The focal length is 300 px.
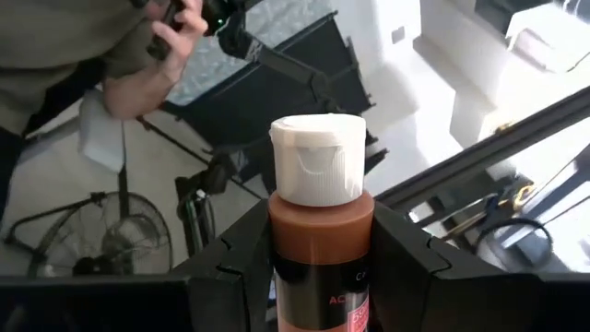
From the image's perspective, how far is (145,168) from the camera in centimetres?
205.7

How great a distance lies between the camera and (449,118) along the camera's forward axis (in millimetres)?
3337

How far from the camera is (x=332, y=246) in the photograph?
0.084 metres

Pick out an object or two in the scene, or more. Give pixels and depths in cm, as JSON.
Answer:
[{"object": "white cap", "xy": [317, 159], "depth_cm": 8.3}, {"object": "brown paint tube", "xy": [321, 244], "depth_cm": 8.4}]

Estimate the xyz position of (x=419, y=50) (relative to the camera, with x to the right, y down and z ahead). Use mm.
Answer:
(1332, -1195, 3153)

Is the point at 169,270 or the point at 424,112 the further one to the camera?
the point at 424,112

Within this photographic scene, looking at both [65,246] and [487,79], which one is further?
[487,79]

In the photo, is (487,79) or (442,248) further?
(487,79)

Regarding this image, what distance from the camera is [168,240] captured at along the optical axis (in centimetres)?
101.1

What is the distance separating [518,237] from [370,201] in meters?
3.341

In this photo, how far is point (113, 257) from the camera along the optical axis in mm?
995

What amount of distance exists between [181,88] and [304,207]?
8.946 ft

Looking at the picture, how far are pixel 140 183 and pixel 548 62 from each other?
2894 millimetres

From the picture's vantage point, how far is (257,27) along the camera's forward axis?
2.499 meters

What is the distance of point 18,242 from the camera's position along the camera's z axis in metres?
1.046

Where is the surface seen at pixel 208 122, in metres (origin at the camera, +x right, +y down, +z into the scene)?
(-0.888, -0.432, 3.146)

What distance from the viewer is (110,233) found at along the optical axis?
1.020 m

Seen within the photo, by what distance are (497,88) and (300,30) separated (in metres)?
1.821
